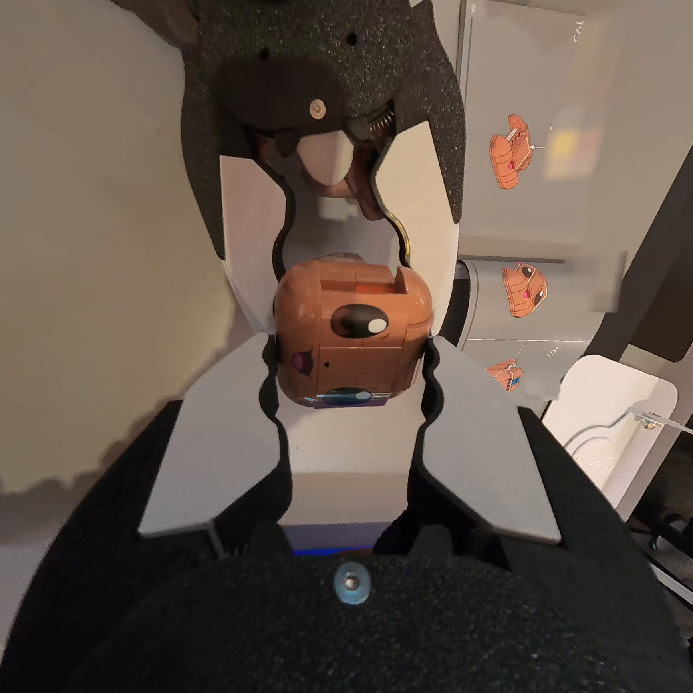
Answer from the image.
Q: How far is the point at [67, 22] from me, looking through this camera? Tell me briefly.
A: I'd estimate 20.8 cm.
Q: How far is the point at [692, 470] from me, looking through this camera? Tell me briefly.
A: I'd estimate 158.7 cm.
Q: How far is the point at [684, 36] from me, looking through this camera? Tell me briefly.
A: I'd estimate 27.3 cm.
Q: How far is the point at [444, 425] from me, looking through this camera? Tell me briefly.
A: I'd estimate 8.3 cm.
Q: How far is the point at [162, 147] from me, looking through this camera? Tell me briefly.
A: I'd estimate 23.1 cm.
